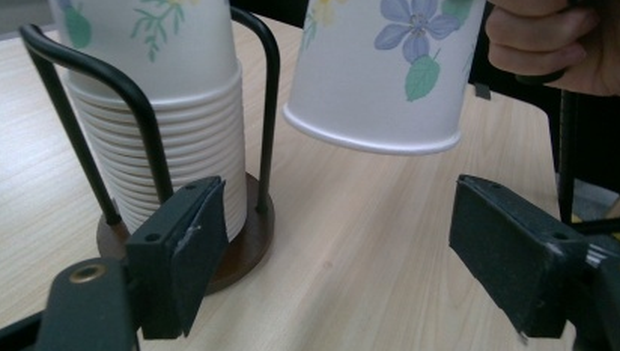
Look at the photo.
- measured depth of the point at (x=479, y=106) (cm): 42.7
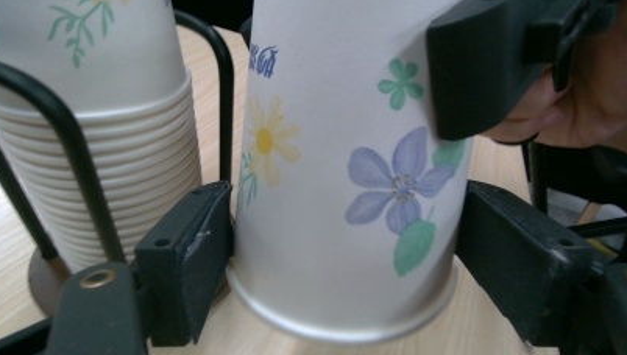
- measured depth of the point at (x=382, y=80) (cm): 6.1
